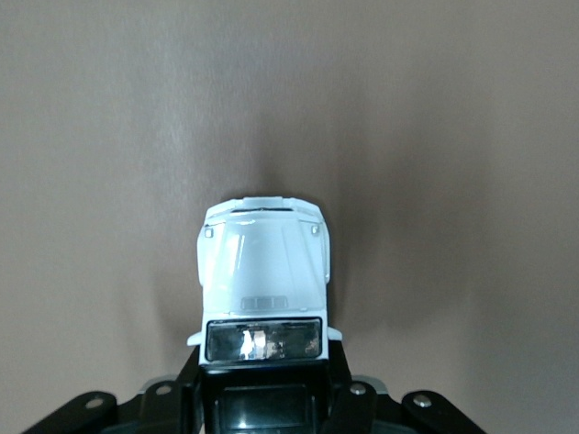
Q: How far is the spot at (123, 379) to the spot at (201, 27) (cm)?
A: 15.6 cm
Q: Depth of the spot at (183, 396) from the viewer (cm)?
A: 11.6 cm
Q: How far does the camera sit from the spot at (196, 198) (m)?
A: 0.150 m
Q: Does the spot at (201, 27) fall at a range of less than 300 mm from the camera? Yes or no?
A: yes
